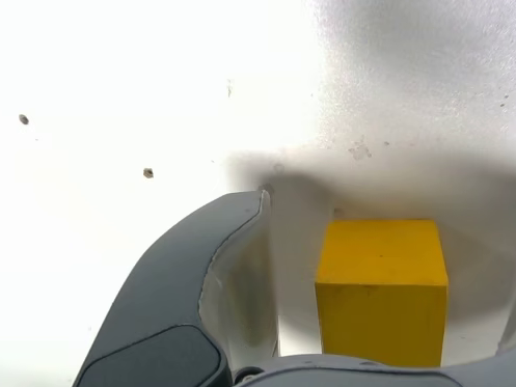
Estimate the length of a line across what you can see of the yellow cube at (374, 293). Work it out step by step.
Actual size ≈ 3.7 cm
Edge pixels: (316, 293), (446, 293)
Size in pixels = 446 − 316 = 130 px
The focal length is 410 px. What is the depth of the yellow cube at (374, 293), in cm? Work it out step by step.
Distance from the camera = focal length × actual size ÷ size in pixels = 410 × 3.7 ÷ 130 = 11.7 cm
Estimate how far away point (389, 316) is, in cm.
12.2
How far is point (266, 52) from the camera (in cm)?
13.3
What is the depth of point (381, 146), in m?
0.140
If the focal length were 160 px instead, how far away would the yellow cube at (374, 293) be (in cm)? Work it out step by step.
Distance from the camera = focal length × actual size ÷ size in pixels = 160 × 3.7 ÷ 130 = 4.6 cm
